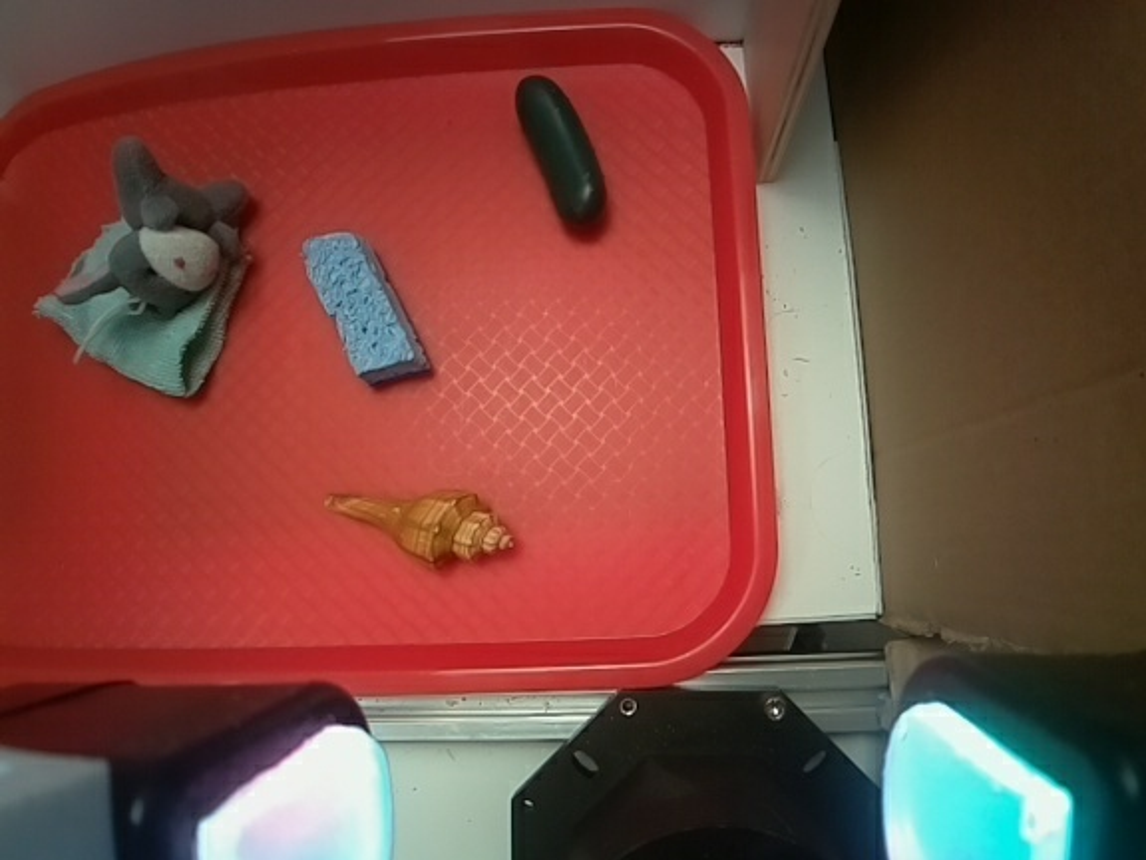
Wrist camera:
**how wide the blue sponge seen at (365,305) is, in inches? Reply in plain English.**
To fit around the blue sponge seen at (365,305), the fingers should spread 1.1 in.

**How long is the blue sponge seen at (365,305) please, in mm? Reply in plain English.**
The real-world length of the blue sponge seen at (365,305) comes to approximately 68 mm.

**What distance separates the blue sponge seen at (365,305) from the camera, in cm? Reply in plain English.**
The blue sponge seen at (365,305) lies at roughly 26.9 cm from the camera.

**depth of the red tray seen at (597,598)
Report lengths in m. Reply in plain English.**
In camera coordinates, the red tray seen at (597,598) has a depth of 0.277 m.

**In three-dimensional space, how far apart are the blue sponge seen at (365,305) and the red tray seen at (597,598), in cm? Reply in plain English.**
The blue sponge seen at (365,305) and the red tray seen at (597,598) sit about 15.6 cm from each other.

